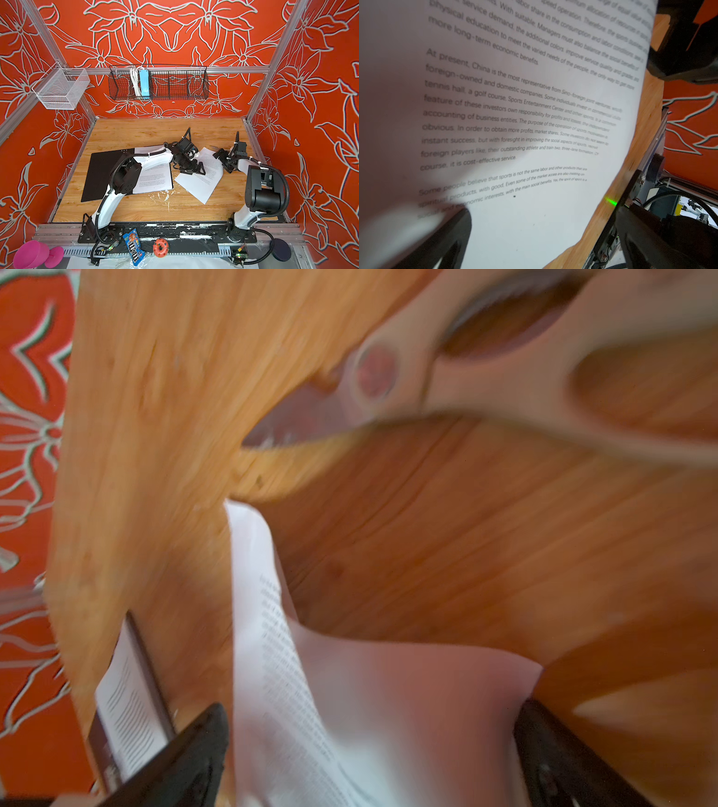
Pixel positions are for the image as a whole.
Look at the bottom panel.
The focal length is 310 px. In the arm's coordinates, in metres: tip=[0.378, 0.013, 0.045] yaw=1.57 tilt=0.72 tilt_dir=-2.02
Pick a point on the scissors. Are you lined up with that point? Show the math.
Scissors: at (470, 379)
Where the gripper would land, going straight down: (422, 670)
Offset right in the picture ≈ 0.018 m
Offset up in the picture ≈ 0.091 m
Picture right, in the arm's axes = (cos(yaw), sin(yaw)) = (cos(1.57), sin(1.57)) = (0.001, 1.000)
Picture up, in the arm's axes = (-sin(yaw), cos(yaw)) = (-1.000, 0.001)
Move = offset right · picture right + offset up · picture up = 0.018 · (0.001, 1.000) + 0.091 · (-1.000, 0.001) = (-0.091, 0.018) m
Goal = tip + move = (0.378, 0.013) + (-0.091, 0.018) = (0.287, 0.031) m
Distance to move = √((-0.091)² + 0.018²) = 0.093 m
Lined up (within 0.02 m)? 0.093 ≥ 0.02, so no
